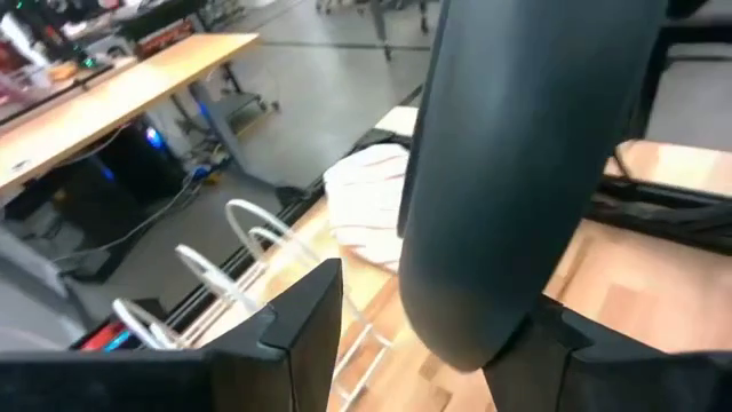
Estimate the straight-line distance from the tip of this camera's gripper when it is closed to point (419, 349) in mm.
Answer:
340

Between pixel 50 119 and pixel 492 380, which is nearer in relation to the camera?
pixel 492 380

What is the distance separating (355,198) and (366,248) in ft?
0.32

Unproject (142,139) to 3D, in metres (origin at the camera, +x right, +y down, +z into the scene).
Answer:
(-1.385, -0.431, 2.244)

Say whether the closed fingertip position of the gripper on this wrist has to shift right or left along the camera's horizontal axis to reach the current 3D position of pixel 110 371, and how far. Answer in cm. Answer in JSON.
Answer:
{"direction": "left", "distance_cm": 3.5}

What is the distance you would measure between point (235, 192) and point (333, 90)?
1.25m

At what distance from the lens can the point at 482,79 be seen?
58mm

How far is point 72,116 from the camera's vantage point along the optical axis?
5.659 feet

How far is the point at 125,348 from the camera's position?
113.1cm

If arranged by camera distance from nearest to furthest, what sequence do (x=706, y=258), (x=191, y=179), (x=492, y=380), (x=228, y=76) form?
(x=492, y=380) → (x=706, y=258) → (x=191, y=179) → (x=228, y=76)

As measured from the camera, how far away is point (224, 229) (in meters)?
2.08

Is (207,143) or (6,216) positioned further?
(207,143)

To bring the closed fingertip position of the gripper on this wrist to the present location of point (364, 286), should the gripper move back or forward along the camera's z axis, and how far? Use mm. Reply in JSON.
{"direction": "forward", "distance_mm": 390}

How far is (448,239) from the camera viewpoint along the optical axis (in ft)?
0.22

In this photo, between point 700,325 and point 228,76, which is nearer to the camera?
point 700,325

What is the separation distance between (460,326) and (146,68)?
242.8 cm

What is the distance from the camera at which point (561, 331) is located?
6.4 cm

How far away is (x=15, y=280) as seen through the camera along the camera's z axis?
5.416 ft

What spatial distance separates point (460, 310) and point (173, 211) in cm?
260.2

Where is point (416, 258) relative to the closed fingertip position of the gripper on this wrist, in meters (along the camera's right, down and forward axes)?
(0.000, -0.009, -0.034)

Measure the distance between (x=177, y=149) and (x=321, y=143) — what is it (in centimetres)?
122.6

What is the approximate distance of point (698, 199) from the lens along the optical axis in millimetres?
420

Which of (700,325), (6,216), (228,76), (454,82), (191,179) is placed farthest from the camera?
(228,76)

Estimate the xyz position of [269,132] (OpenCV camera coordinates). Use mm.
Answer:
(-761, -590, 2821)

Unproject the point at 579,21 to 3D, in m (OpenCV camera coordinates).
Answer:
(0.029, -0.026, 0.050)

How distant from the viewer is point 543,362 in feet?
0.21

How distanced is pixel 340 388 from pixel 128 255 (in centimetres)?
220.9
